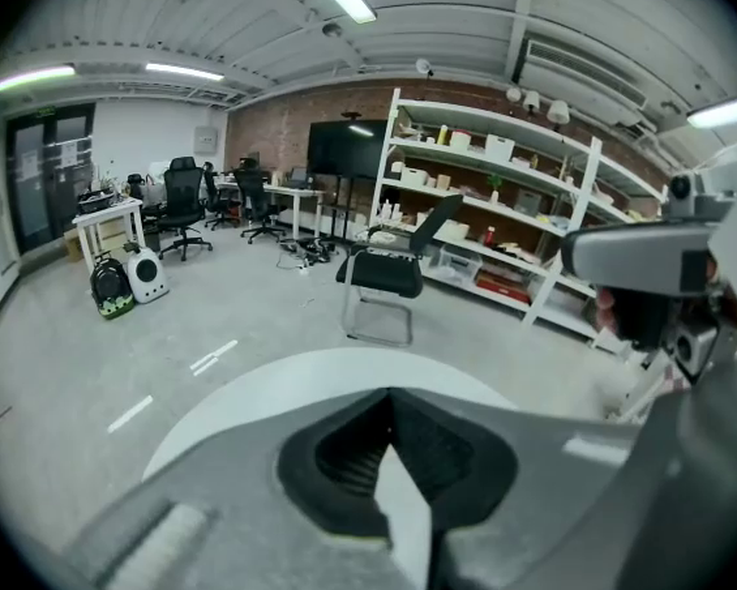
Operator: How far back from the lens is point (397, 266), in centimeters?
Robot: 110.7 centimeters
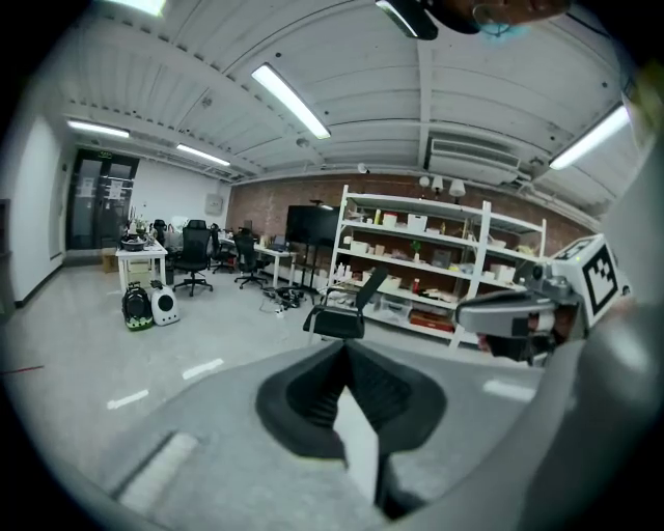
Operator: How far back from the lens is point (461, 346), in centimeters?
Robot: 179.9 centimeters
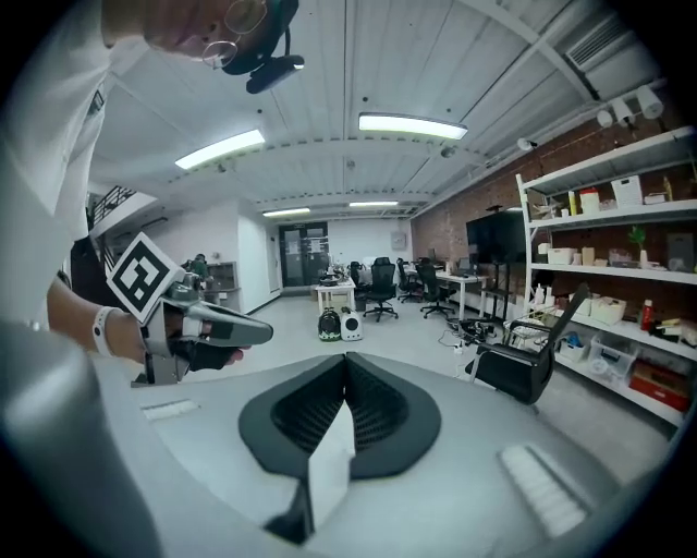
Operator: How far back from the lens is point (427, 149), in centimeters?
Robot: 205.6 centimeters
